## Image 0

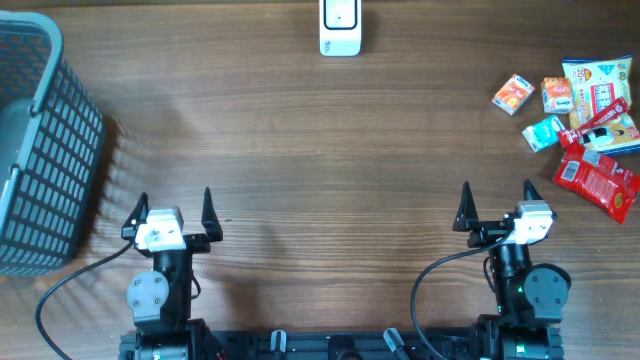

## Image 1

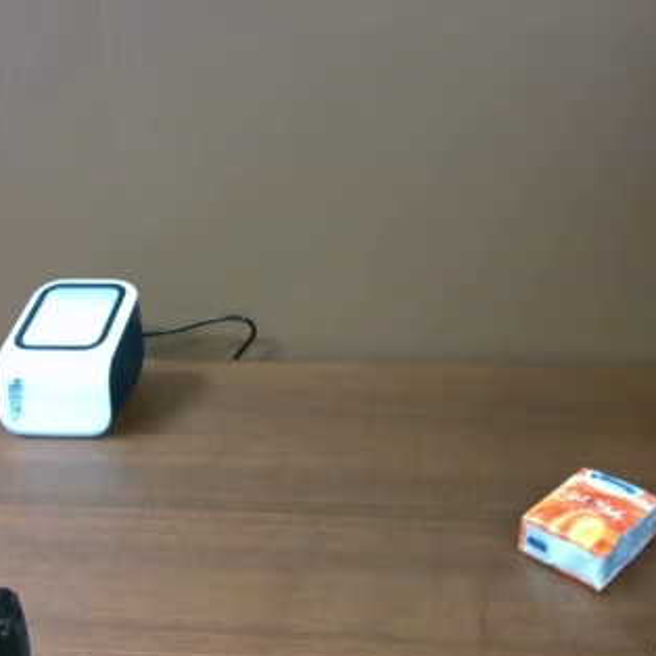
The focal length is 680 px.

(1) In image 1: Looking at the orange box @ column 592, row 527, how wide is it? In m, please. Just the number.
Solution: 0.063
